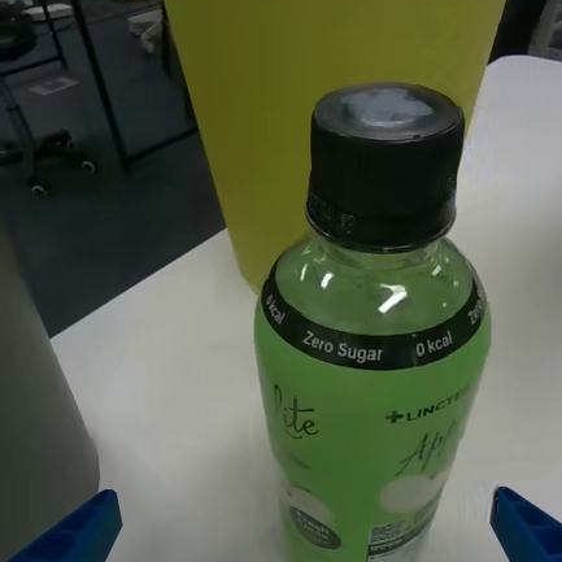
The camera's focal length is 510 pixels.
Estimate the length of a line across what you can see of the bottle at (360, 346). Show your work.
Actual size ~ 5.8 cm
Endpoints: (257, 360), (490, 329)
Apparent size = sqrt((490 - 257)**2 + (360 - 329)**2) = 235 px
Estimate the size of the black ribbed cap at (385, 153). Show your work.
Actual size ~ 3.5 cm
Endpoints: (381, 251), (389, 83)
Apparent size = sqrt((389 - 381)**2 + (251 - 83)**2) = 168 px
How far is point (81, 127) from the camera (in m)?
2.307
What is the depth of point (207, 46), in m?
0.252
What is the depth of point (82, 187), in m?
1.967
